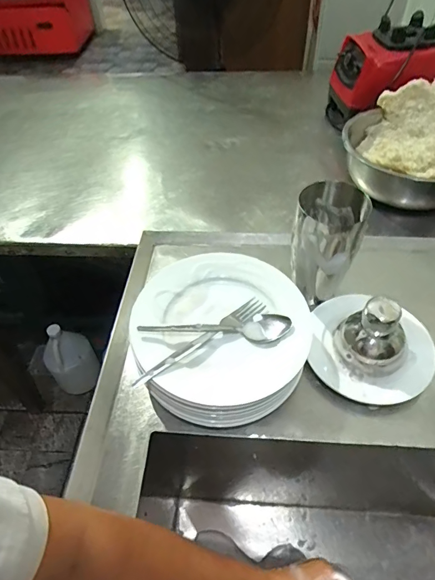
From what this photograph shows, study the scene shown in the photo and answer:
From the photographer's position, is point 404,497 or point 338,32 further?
point 338,32

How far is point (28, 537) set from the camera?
243mm

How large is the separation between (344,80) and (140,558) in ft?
3.481

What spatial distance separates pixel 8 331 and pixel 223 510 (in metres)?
1.382

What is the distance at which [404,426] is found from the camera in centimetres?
44.4

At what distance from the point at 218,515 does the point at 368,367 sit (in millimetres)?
398

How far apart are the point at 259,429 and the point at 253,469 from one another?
0.251 meters

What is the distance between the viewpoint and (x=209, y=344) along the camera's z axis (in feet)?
1.463

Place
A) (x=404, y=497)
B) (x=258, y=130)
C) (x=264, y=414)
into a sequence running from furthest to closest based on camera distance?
(x=258, y=130)
(x=404, y=497)
(x=264, y=414)

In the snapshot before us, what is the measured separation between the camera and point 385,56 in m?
0.883

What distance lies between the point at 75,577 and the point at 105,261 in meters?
1.177

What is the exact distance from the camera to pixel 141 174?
2.943ft

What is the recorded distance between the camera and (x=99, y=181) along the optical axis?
900mm

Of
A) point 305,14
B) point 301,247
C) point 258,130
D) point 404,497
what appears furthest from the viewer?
point 305,14

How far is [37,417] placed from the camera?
4.559 feet

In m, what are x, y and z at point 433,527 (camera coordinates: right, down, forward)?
(0.351, 0.387, 0.643)

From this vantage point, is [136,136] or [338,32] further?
[338,32]

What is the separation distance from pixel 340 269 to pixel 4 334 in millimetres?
1643

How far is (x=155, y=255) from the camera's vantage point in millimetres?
632

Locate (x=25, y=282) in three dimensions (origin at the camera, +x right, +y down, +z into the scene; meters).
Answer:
(-0.698, -0.027, 1.432)

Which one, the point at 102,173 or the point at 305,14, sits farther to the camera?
the point at 305,14

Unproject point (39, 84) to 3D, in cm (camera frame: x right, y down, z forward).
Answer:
(-63.9, -73.9, 141.5)

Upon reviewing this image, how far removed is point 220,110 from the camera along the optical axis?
3.630 ft
